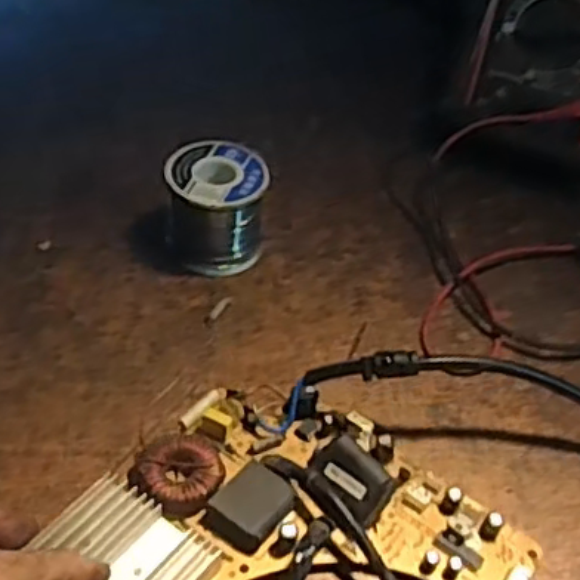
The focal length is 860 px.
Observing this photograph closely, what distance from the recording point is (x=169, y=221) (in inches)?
19.11

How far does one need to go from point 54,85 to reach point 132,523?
328 mm

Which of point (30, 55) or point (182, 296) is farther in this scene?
point (30, 55)

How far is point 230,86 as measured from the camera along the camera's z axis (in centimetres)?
59.5

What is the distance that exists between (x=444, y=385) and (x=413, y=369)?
59 mm

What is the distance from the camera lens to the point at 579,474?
1.299 ft

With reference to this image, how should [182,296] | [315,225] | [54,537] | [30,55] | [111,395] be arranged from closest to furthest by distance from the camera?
[54,537] < [111,395] < [182,296] < [315,225] < [30,55]

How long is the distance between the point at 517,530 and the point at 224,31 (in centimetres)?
43.9

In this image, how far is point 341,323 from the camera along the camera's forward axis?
45.1 cm

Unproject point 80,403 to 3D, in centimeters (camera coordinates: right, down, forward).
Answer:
(-9.6, 5.2, 39.8)

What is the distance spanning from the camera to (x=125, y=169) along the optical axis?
1.682ft

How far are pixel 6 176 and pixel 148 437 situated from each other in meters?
0.20

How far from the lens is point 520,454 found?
1.317ft

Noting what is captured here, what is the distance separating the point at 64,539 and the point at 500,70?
0.38 m

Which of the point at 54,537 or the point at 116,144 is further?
the point at 116,144

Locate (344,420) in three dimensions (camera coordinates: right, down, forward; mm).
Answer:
(24, 59, 388)

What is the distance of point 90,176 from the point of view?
19.94 inches

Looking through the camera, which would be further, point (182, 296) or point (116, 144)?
point (116, 144)

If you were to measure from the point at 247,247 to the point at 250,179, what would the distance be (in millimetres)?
44

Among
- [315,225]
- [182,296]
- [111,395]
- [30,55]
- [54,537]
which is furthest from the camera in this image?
[30,55]

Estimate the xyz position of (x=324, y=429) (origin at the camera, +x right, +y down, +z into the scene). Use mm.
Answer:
(16, 64, 392)

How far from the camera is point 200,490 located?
353 millimetres

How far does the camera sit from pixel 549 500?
386mm
